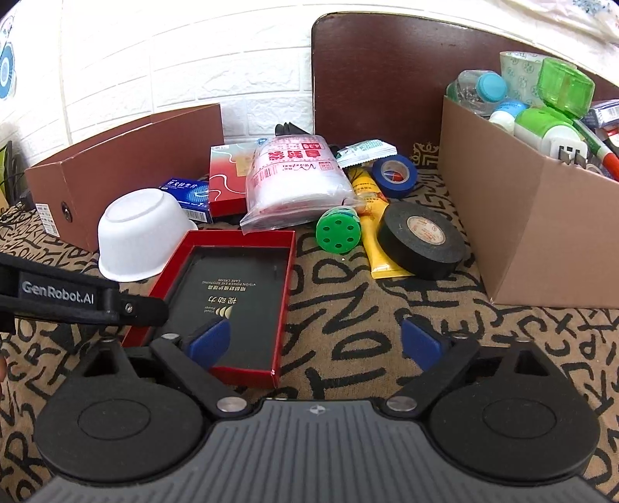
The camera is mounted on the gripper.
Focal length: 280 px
the surface at x=409, y=17 depth from viewpoint	30 centimetres
the surface at x=109, y=441 depth from viewpoint	3 centimetres
the surface at x=347, y=101 depth from viewpoint	40 centimetres
the surface at x=310, y=235 depth from viewpoint	27 centimetres
